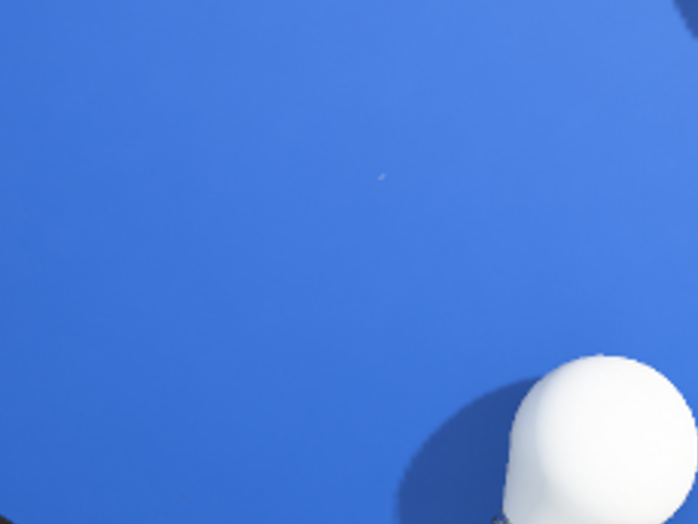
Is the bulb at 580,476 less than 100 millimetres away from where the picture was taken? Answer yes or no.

No.

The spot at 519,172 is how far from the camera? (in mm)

296 millimetres.

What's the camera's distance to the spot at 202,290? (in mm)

313 millimetres.

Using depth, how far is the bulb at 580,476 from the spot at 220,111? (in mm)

151 millimetres.

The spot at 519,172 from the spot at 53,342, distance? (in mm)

156 millimetres.

